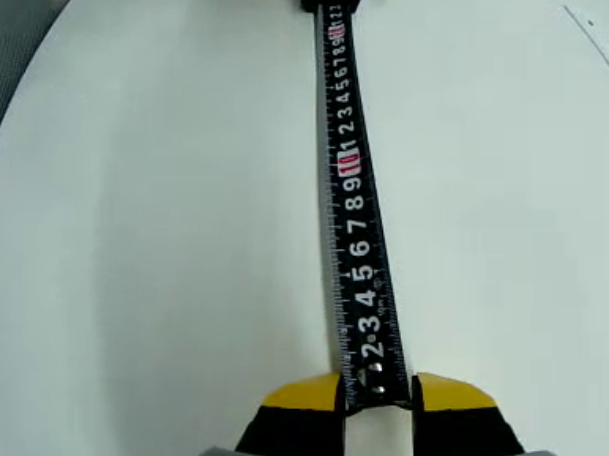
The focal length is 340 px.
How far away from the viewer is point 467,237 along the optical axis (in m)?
0.14

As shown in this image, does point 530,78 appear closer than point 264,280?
No

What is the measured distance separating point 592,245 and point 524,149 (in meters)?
0.07

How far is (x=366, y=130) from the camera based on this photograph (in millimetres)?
165

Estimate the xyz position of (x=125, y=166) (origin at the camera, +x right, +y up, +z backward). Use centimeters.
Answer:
(-10.4, 3.3, -16.9)

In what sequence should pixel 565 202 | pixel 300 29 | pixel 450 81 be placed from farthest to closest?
pixel 300 29 → pixel 450 81 → pixel 565 202

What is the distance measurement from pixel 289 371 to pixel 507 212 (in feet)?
0.42

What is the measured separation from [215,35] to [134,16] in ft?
0.35

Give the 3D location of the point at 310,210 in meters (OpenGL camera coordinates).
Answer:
(0.002, 0.008, -0.153)

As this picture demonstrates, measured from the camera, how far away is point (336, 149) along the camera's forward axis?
0.15 metres

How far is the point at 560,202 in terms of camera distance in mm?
145

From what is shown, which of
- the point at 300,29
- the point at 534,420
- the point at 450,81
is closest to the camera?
the point at 534,420

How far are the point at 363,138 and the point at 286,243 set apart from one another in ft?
0.20

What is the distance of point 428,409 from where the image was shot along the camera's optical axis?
0.08 meters

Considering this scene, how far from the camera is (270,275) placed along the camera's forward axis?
144 millimetres

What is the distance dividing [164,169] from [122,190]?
2.8 centimetres

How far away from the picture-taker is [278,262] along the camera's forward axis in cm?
14.6

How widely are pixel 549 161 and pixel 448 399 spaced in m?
0.16

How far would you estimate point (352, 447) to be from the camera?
11.8 centimetres

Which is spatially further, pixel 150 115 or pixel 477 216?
pixel 150 115

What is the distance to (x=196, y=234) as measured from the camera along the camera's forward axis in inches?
6.01

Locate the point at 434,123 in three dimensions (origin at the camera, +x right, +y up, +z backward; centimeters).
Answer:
(6.9, 5.7, -16.5)

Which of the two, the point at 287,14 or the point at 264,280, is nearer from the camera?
the point at 264,280
